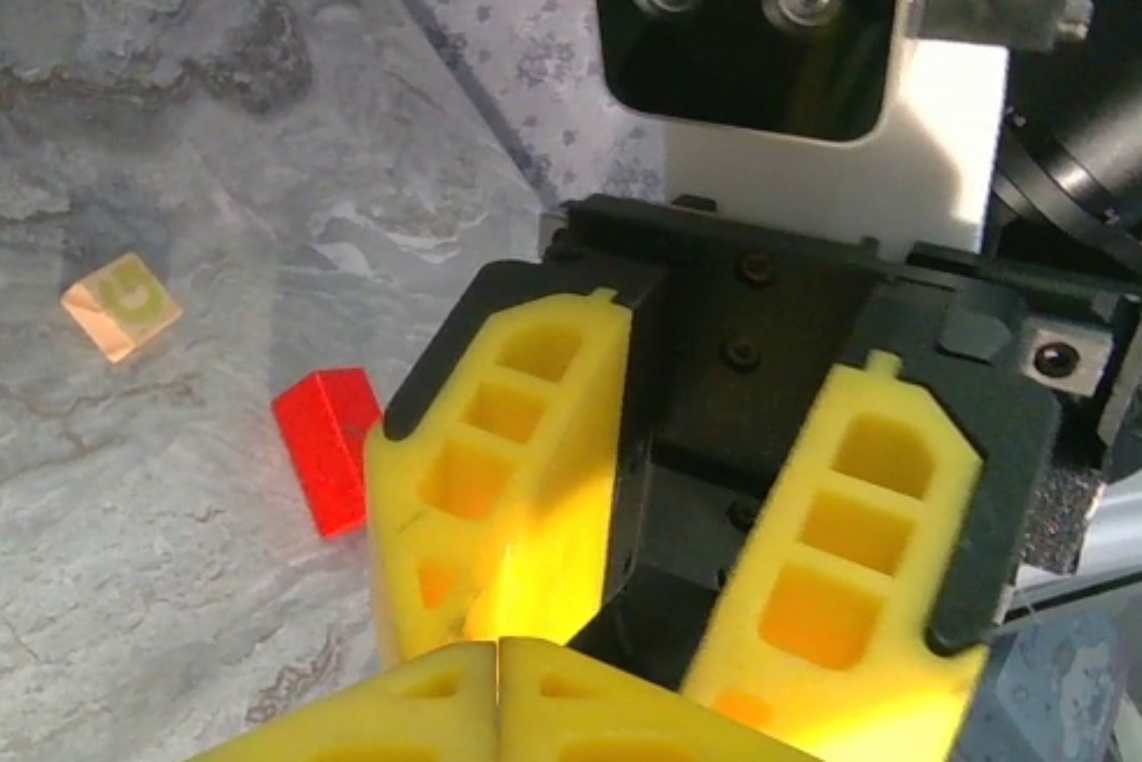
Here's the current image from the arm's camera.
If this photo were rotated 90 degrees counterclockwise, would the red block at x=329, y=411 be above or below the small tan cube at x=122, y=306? above
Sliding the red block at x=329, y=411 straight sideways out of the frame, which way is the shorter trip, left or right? left
